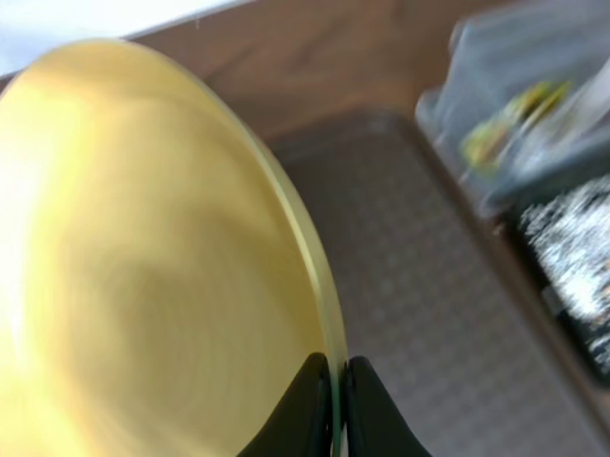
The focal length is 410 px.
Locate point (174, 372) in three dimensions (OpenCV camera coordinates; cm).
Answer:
(-5.0, 5.5, 16.2)

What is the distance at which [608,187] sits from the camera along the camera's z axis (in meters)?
0.381

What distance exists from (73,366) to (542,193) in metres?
0.390

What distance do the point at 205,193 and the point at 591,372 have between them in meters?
0.336

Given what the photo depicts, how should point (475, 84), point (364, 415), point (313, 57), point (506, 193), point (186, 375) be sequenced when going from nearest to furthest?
point (364, 415) → point (186, 375) → point (475, 84) → point (506, 193) → point (313, 57)

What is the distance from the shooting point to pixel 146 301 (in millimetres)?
171

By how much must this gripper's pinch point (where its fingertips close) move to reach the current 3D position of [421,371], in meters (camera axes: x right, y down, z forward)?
(0.087, 0.082, 0.233)

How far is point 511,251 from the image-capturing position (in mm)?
349

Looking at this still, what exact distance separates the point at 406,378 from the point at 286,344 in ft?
0.774

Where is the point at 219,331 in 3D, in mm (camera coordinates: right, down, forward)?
(-30, 37, 149)

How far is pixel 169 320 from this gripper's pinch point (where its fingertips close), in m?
0.092

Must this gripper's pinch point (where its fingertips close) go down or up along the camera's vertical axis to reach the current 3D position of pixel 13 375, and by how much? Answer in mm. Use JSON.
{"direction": "down", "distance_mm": 27}

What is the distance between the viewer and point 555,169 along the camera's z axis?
1.205 ft

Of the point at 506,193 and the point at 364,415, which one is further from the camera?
the point at 506,193

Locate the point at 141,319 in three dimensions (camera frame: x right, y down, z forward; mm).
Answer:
(-65, 37, 172)

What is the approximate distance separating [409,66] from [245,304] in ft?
1.253

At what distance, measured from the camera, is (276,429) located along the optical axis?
6.1cm

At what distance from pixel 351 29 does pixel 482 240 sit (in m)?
0.272

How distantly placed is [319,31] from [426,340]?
0.343m

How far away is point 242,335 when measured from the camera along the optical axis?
0.460 feet

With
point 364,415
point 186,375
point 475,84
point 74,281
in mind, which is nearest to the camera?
point 364,415

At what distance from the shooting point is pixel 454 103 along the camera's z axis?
0.393m

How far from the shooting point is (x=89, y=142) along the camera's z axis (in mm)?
165

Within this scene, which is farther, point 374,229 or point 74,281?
point 374,229

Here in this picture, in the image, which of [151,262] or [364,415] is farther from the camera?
[151,262]

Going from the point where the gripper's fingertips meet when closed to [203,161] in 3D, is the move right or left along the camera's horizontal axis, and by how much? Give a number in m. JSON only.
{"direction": "left", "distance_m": 0.042}

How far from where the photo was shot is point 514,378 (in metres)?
0.324
